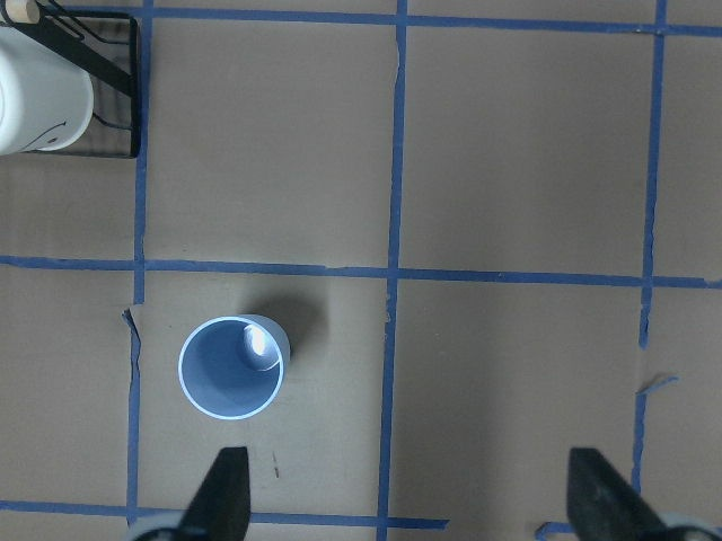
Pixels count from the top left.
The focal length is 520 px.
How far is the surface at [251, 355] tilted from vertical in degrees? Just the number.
87
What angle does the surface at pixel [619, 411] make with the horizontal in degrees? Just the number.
0
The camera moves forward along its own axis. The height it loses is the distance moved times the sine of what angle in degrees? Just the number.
89
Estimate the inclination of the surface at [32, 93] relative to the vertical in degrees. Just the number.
4
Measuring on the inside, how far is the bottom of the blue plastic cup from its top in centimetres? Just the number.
10.2
